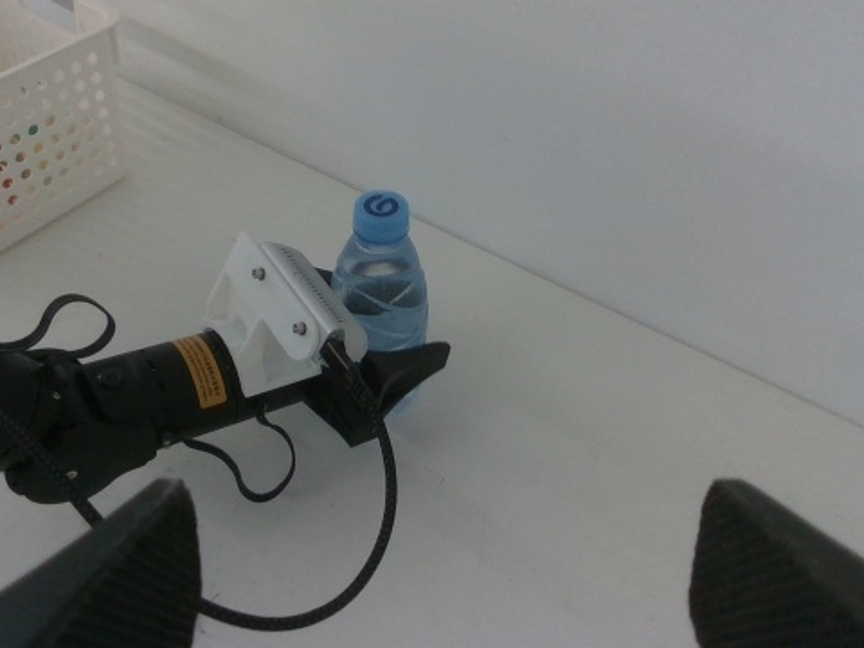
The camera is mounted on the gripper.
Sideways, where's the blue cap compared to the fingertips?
0.7 in left
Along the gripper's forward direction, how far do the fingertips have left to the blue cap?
12.7 in
